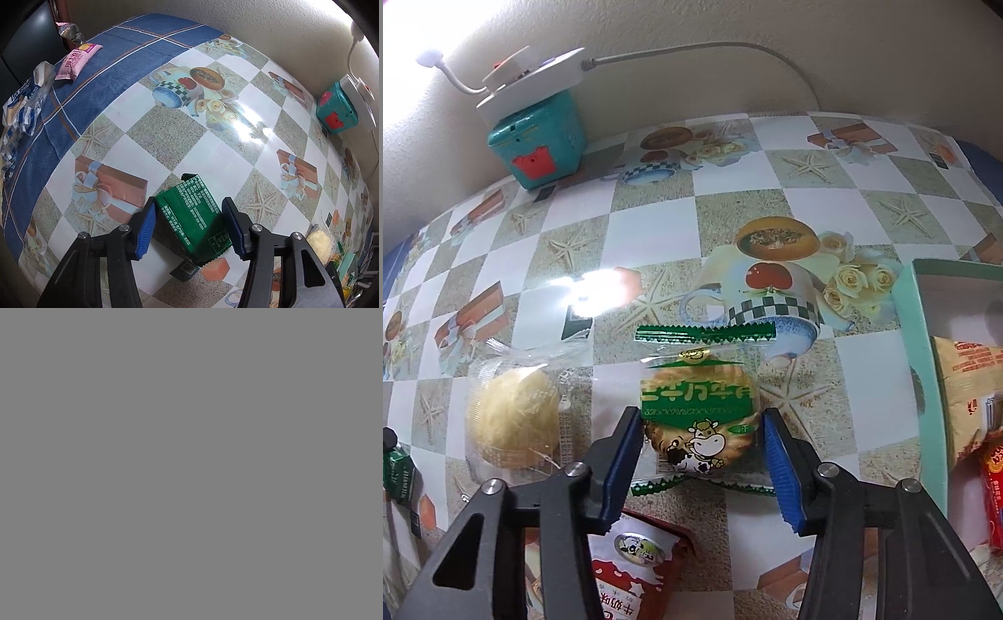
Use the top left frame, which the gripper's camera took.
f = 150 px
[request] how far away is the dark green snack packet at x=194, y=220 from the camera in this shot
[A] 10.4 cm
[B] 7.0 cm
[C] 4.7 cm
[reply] A
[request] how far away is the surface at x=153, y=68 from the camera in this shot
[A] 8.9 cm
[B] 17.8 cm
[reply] B
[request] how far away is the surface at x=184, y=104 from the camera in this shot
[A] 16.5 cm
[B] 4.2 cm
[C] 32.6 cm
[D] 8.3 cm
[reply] A
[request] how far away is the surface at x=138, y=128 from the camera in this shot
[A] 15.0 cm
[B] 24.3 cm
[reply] A
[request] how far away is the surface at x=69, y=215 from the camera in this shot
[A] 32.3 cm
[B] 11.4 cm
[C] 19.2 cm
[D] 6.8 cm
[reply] B
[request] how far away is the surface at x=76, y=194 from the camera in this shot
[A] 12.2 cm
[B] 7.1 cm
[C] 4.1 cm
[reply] A
